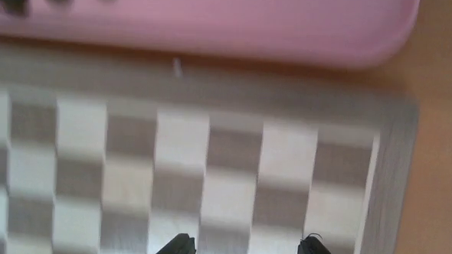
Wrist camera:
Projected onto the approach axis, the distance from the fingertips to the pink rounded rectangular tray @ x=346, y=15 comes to 12.6 centimeters.
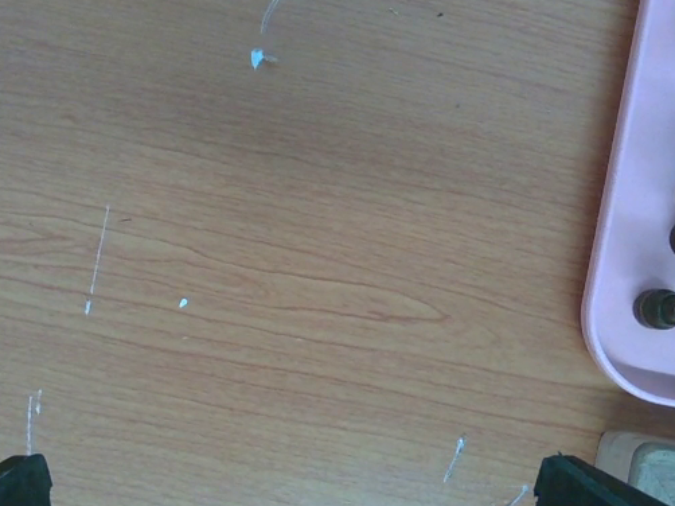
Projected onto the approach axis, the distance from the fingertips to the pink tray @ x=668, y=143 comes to 14.8 centimeters.
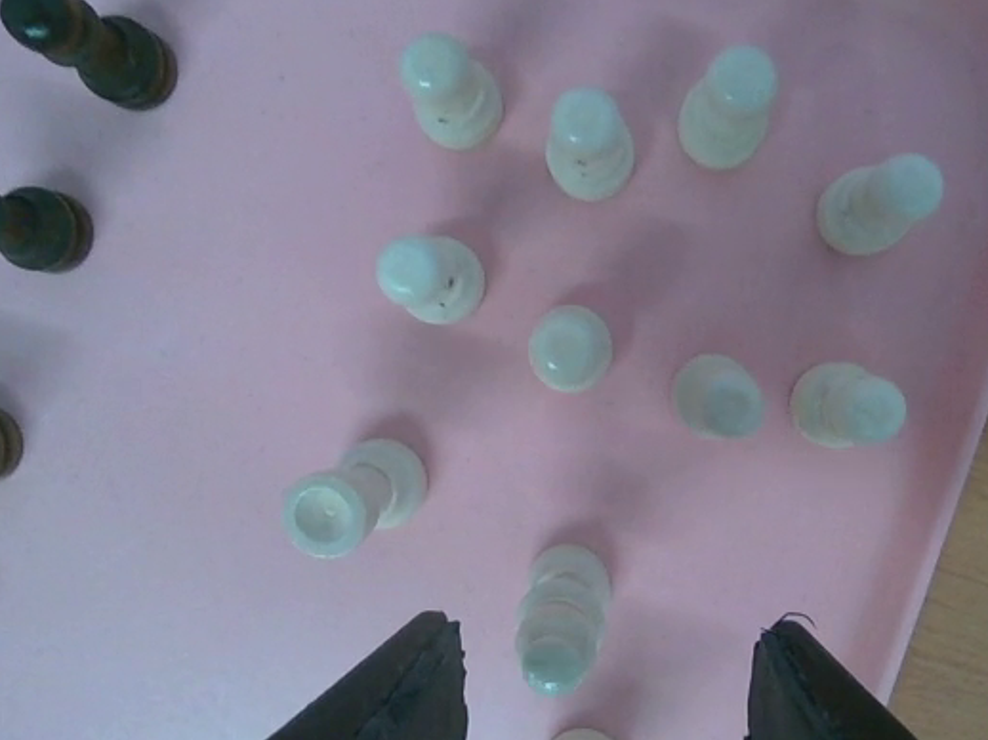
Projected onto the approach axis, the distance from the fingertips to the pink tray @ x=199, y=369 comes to 6.0 centimeters.
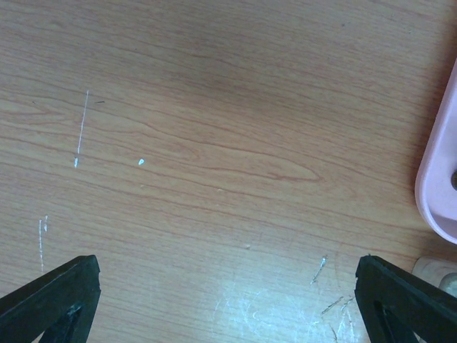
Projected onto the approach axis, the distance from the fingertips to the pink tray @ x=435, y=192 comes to 7.3 centimeters.
